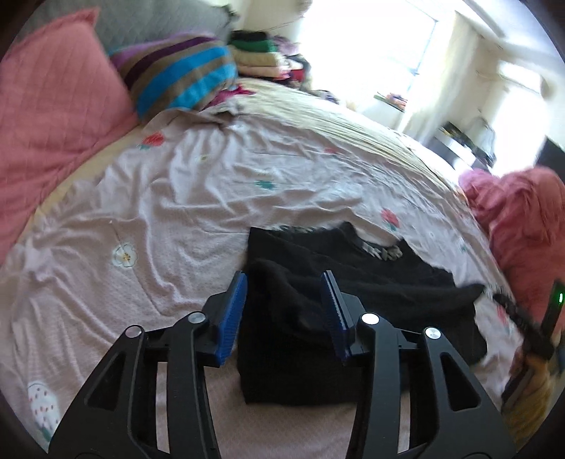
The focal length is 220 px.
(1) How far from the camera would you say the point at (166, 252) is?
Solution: 0.236 m.
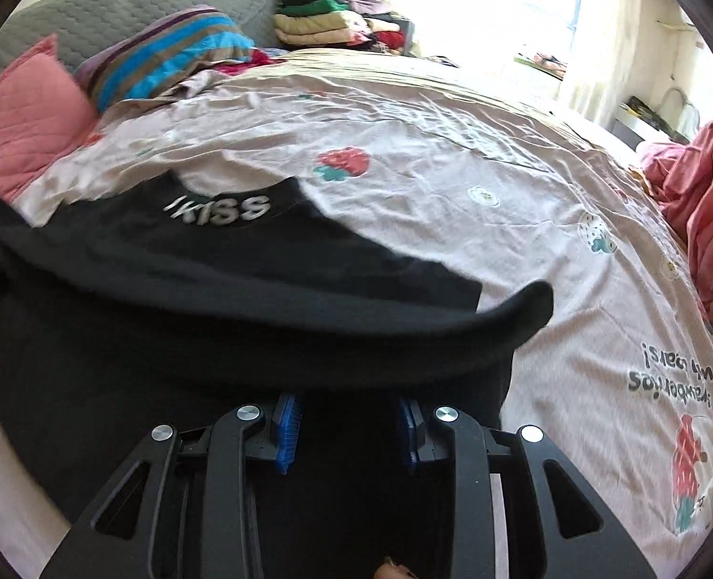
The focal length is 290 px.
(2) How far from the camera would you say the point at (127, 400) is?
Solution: 0.106 m.
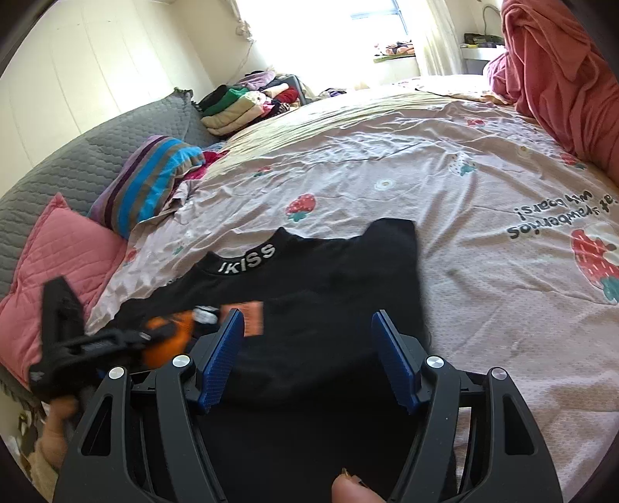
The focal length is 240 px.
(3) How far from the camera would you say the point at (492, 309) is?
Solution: 0.158 m.
